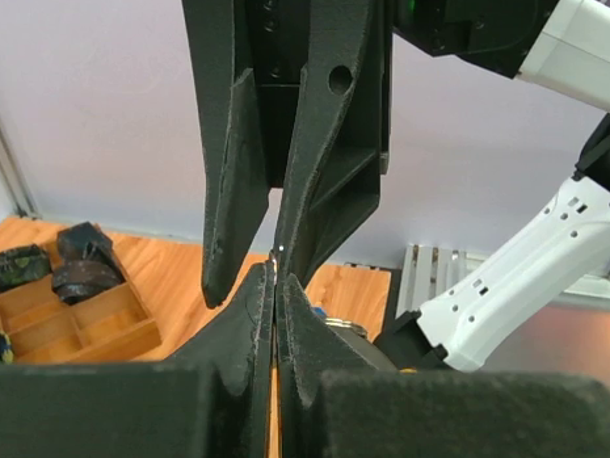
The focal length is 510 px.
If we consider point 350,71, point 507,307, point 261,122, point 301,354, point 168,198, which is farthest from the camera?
point 168,198

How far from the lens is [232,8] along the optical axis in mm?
174

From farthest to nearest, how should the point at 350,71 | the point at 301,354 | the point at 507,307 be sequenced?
the point at 507,307
the point at 350,71
the point at 301,354

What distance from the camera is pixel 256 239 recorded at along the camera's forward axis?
0.866 meters

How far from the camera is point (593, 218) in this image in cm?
42.2

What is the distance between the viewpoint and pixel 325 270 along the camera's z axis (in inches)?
30.73

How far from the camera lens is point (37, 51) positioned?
0.765m

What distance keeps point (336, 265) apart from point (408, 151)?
0.201 meters

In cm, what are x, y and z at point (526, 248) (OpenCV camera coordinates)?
(19.1, 1.7, 45.2)

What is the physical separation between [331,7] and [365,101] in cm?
3.9

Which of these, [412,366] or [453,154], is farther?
[453,154]

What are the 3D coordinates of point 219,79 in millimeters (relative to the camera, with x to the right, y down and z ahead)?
(-30, -53, 178)

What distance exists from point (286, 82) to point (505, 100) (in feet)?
1.775

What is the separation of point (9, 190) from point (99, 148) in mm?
234

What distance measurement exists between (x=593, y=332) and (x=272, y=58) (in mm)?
643

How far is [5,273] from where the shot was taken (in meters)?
0.696

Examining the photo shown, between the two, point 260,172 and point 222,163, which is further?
point 260,172

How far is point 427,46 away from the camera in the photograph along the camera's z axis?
10.62 inches

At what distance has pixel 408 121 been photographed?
0.704 meters

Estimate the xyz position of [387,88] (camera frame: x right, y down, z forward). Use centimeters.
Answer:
(3.1, -5.3, 19.5)

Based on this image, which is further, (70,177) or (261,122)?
(70,177)

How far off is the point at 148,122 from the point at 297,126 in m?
0.684

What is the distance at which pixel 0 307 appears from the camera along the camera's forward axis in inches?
26.96
